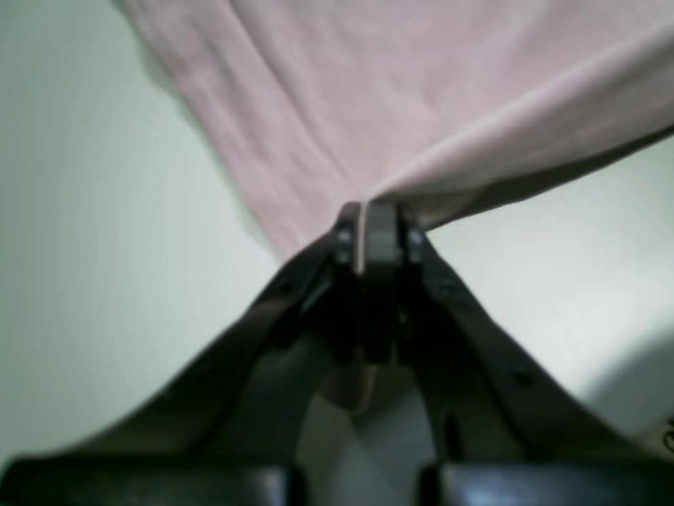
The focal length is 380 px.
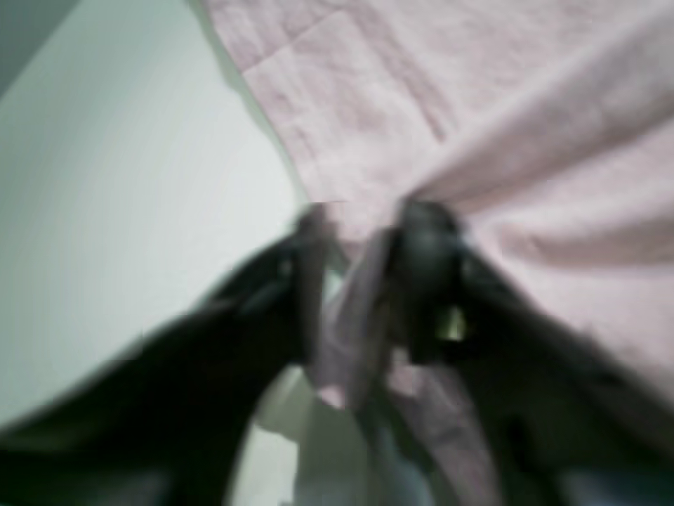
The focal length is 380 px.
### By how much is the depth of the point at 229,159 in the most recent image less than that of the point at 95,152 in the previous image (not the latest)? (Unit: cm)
6.1

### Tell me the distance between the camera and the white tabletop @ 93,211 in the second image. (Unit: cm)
25.9

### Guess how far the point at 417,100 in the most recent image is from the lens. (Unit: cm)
15.6

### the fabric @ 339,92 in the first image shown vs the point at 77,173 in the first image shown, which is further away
point at 77,173 in the first image shown

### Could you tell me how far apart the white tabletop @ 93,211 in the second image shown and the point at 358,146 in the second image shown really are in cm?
18.9

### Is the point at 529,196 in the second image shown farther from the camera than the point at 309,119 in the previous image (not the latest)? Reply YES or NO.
NO.

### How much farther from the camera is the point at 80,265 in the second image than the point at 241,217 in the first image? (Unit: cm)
3.9

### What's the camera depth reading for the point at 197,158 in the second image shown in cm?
21.8

